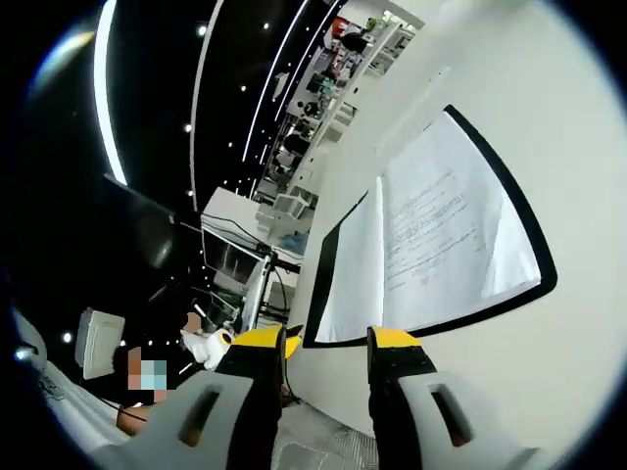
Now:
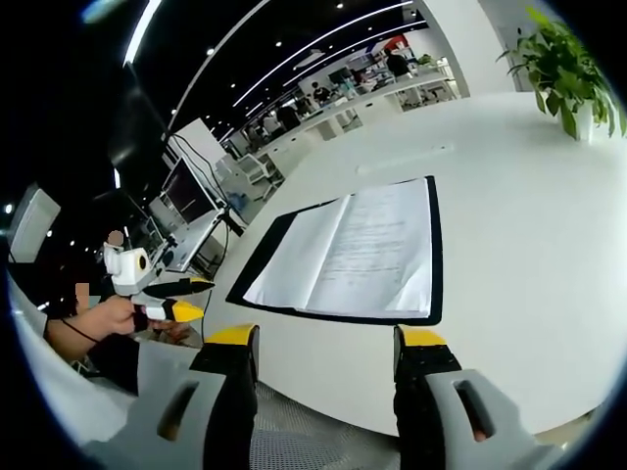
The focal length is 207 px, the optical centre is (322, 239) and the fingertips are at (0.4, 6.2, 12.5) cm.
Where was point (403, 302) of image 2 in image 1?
[502, 276]
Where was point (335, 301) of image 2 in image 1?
[414, 311]
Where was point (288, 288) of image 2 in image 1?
[357, 313]
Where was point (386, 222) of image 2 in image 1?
[432, 182]
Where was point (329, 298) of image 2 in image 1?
[406, 310]
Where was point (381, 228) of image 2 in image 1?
[430, 193]
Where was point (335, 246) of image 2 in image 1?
[389, 241]
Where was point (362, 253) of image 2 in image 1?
[423, 234]
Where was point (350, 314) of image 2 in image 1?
[438, 321]
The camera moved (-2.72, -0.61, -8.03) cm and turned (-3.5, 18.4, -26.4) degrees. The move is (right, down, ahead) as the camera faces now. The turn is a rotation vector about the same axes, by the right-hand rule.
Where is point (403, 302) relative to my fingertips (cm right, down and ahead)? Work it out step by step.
Match in image 1: (502, 276)
Lens distortion: too large to triangulate
Estimated depth ≈ 22.7 cm
Right of the camera ≈ 9.8 cm
Down from the camera ≈ 7.6 cm
Offset = (right, down, depth) - fingertips = (9.8, 7.6, 22.7) - (0.4, 6.2, 12.5) = (9.4, 1.4, 10.2) cm
Is that point where the fingertips would close? no
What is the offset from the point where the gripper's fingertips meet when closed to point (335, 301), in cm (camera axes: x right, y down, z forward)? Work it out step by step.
Match in image 1: (414, 311)
Lens distortion: too large to triangulate
Estimated depth ≈ 28.8 cm
Right of the camera ≈ 1.9 cm
Down from the camera ≈ 8.9 cm
Offset = (right, down, depth) - fingertips = (1.9, 8.9, 28.8) - (0.4, 6.2, 12.5) = (1.5, 2.7, 16.3) cm
Is that point where the fingertips would close? no
